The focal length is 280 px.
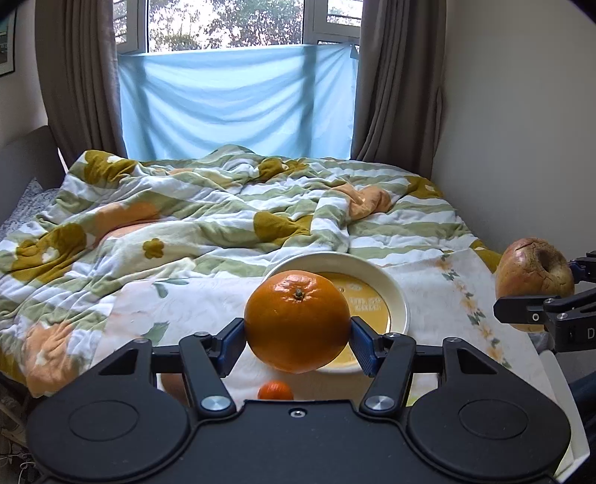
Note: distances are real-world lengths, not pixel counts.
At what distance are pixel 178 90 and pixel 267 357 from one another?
5.063 feet

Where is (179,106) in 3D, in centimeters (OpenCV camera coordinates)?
(-63.8, -82.7, 123.6)

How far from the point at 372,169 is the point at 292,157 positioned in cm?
49.7

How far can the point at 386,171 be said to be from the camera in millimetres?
1204

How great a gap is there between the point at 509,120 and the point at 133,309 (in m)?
1.236

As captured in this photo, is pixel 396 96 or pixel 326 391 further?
pixel 396 96

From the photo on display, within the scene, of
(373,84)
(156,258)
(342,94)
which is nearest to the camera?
(156,258)

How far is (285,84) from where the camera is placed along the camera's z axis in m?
1.245

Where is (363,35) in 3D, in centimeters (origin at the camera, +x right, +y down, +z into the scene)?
(30.5, -105.8, 96.2)

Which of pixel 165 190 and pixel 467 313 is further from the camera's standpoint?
pixel 165 190

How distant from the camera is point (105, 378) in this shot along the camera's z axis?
0.200 ft

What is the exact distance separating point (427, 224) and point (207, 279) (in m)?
0.755

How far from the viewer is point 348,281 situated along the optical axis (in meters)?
0.411

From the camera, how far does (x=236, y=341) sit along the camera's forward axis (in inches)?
4.69

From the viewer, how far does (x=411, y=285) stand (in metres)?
0.420

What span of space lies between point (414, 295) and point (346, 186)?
2.167 feet

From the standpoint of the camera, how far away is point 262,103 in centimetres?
130.0

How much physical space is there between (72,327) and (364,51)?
1.543m

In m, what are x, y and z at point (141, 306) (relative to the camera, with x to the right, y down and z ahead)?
(-0.232, 0.069, 0.361)

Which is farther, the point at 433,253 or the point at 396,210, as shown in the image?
the point at 396,210

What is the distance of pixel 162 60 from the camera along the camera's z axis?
1047 mm

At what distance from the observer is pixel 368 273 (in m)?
0.403

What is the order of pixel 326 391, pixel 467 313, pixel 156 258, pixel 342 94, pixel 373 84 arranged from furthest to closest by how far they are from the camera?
pixel 342 94
pixel 373 84
pixel 156 258
pixel 467 313
pixel 326 391
